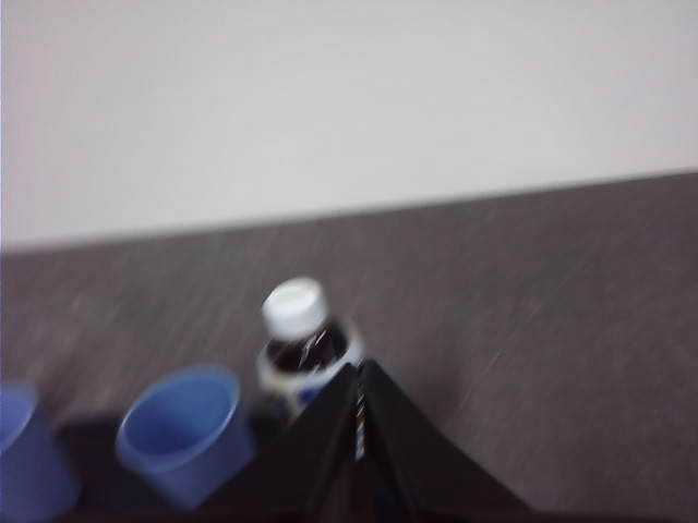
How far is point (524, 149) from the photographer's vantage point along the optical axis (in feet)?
2.33

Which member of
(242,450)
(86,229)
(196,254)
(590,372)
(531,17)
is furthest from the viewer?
(86,229)

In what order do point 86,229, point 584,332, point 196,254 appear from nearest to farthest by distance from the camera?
point 584,332 < point 196,254 < point 86,229

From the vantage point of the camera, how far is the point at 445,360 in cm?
48.6

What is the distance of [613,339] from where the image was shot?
18.55 inches

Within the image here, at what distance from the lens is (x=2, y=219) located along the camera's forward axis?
83.9 cm

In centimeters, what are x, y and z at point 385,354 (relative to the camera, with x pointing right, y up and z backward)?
(2.9, -9.8, -50.5)

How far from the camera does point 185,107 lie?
0.71 meters

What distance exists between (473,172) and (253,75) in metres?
0.34

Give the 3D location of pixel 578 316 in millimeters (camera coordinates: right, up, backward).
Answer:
(225, -58, -503)

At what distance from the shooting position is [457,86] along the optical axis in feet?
2.19

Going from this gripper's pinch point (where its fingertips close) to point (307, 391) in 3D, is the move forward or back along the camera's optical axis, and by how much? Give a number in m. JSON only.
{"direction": "forward", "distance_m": 0.142}

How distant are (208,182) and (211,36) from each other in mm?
216

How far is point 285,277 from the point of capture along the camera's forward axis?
65.0 centimetres

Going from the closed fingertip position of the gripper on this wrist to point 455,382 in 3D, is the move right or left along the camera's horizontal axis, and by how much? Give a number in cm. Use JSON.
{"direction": "right", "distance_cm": 9.0}

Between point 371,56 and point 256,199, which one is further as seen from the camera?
point 256,199

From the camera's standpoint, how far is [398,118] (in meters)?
0.70

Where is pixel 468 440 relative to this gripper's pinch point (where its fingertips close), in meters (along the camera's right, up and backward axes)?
(0.091, -0.121, -0.286)

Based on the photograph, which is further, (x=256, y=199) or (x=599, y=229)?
(x=256, y=199)

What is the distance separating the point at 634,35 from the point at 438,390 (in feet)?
1.68

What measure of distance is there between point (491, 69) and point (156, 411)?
56.6cm

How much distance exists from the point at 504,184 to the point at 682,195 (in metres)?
0.23

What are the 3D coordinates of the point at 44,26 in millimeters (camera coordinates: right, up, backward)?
(-418, 312, -655)

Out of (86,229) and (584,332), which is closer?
(584,332)

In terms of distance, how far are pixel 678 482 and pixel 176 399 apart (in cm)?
37.4

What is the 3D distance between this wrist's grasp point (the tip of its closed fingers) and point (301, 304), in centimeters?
13.6

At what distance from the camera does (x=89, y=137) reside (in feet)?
2.44
